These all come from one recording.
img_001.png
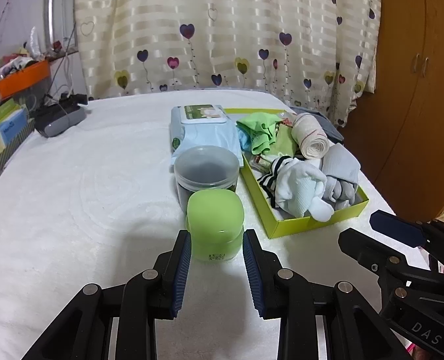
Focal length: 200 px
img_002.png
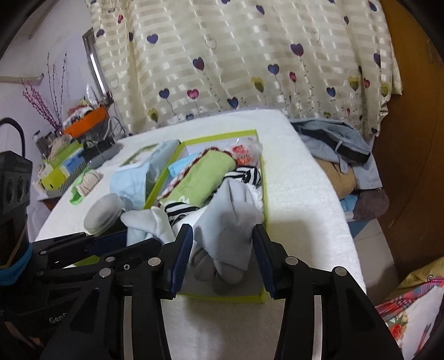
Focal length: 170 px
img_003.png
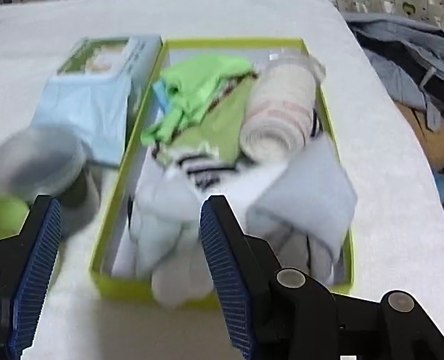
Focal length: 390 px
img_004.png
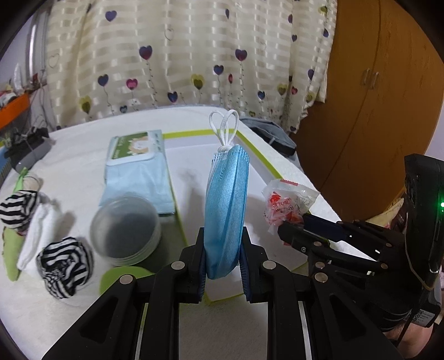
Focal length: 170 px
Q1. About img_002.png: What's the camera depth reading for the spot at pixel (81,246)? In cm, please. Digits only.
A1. 11.2

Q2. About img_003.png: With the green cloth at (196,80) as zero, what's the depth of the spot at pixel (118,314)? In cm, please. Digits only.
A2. -6.7

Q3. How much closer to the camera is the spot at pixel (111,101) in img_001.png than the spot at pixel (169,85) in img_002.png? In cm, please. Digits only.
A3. 11.7

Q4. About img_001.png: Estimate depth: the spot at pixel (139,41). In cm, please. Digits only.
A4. 53.6

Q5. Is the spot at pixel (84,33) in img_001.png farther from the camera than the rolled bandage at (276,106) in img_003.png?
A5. yep

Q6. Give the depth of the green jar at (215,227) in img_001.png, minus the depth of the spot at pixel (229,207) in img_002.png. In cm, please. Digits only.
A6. 3.5

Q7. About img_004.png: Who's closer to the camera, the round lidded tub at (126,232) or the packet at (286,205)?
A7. round lidded tub

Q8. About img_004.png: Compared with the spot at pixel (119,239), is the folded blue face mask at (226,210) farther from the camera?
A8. nope

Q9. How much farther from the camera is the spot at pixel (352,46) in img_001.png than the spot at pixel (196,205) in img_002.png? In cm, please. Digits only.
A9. 46.2

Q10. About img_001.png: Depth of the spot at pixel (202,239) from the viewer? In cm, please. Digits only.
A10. 15.7

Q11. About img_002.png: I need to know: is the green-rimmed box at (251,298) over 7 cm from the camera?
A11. yep

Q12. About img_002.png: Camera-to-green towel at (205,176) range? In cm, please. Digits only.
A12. 20.0

